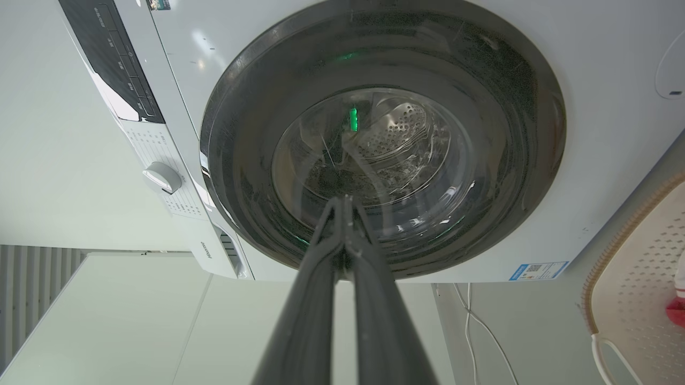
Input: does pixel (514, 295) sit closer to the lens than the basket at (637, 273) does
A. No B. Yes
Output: A. No
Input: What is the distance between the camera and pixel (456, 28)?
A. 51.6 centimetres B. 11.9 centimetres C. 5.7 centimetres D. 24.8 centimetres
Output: D. 24.8 centimetres
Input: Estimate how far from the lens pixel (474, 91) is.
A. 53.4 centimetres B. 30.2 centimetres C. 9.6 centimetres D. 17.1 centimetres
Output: B. 30.2 centimetres
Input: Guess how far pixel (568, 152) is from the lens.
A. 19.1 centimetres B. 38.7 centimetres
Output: B. 38.7 centimetres
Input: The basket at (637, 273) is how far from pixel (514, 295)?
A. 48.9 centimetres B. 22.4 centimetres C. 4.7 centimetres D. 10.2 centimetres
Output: A. 48.9 centimetres
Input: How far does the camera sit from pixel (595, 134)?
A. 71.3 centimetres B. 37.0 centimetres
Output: B. 37.0 centimetres
